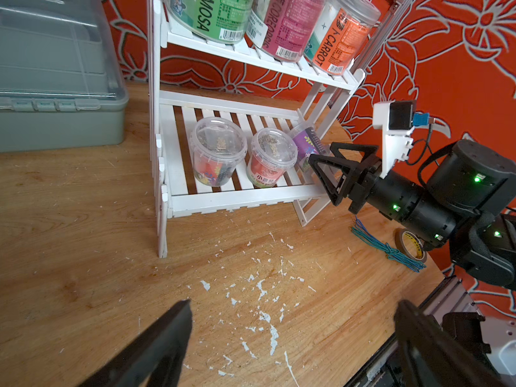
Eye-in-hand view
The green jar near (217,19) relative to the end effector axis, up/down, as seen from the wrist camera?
5.1 in up

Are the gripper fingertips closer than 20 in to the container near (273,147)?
Yes

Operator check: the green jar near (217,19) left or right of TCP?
Left

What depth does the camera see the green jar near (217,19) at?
8.4 in

